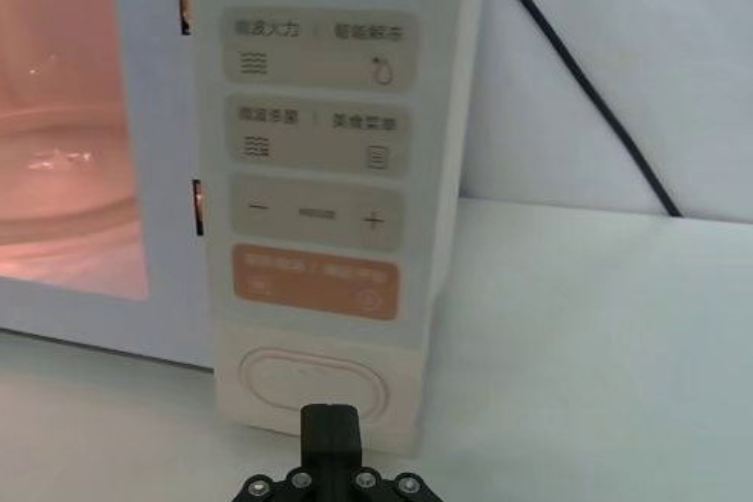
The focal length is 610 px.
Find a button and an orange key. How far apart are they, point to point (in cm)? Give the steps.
Button: at (313, 381), depth ≈ 23.2 cm
Orange key: at (313, 283), depth ≈ 21.2 cm
Offset in the image plane ≈ 4.0 cm
Depth offset = 23.2 - 21.2 = 2.0 cm
Total distance = √(offset in the image plane² + depth offset²) = √(4.0² + 2.0²) = 4.5 cm
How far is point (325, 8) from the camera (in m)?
0.172
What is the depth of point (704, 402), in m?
0.287
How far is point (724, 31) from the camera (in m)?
0.402
